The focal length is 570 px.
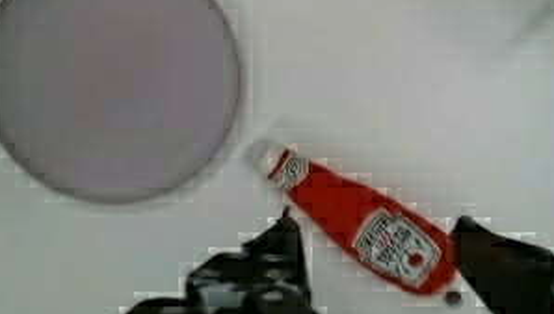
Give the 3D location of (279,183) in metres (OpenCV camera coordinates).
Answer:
(0.002, 0.024, 0.529)

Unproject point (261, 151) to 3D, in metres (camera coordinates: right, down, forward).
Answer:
(-0.015, -0.005, 0.542)

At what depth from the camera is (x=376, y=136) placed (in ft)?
1.791

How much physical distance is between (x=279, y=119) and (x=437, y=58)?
0.532 ft

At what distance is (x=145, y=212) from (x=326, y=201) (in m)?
0.168

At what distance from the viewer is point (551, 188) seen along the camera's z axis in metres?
0.552

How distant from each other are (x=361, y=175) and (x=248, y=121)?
0.119m

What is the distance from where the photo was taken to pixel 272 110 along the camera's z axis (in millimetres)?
542

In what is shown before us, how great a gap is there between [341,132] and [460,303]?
0.195m

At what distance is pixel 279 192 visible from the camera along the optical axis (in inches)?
21.31

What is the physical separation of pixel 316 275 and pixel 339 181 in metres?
0.094

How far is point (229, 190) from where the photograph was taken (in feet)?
1.774

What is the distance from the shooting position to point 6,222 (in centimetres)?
52.7

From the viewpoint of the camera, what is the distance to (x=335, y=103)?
54.5 cm

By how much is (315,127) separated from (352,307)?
17.3cm

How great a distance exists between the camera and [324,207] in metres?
0.519

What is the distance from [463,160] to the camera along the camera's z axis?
0.549 meters

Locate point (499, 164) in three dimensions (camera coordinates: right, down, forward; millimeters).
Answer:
(211, 7, 550)
